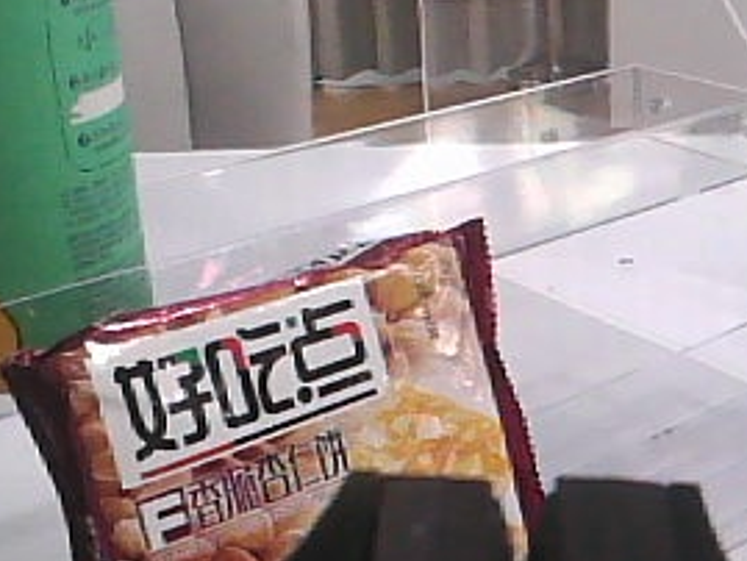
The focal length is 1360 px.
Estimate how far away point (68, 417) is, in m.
0.335
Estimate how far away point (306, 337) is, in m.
0.368
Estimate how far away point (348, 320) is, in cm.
37.6
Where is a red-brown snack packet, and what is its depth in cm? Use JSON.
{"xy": [198, 426], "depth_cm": 34.9}
